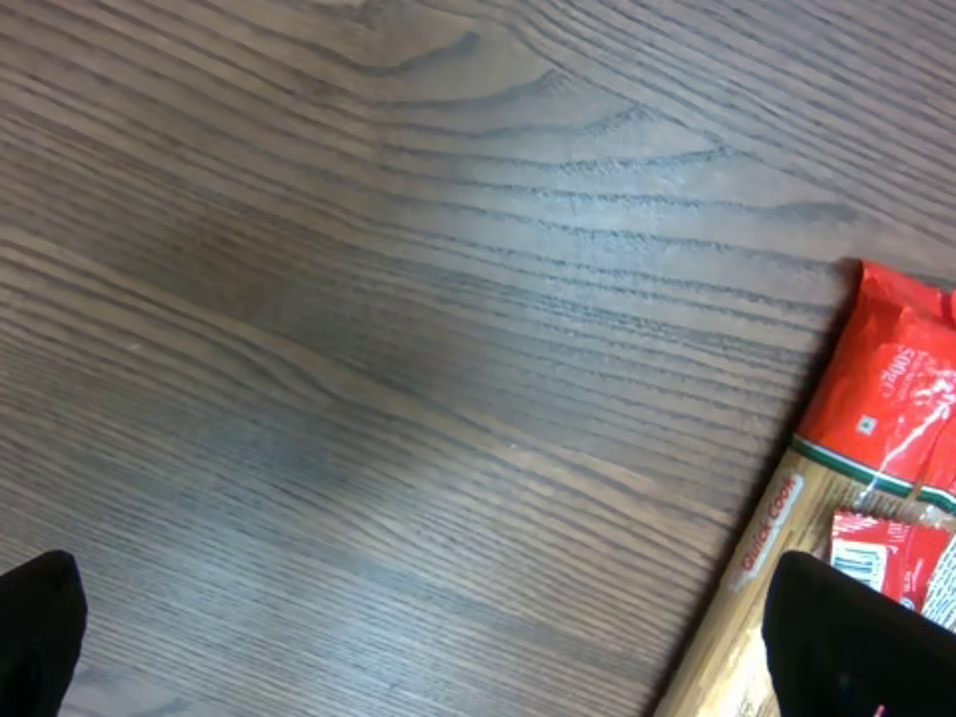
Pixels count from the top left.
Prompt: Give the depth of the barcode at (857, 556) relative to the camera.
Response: 21 cm

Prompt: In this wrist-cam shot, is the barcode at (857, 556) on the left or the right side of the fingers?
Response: right

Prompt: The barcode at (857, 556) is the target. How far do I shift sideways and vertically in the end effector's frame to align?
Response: 15 cm right; 8 cm down

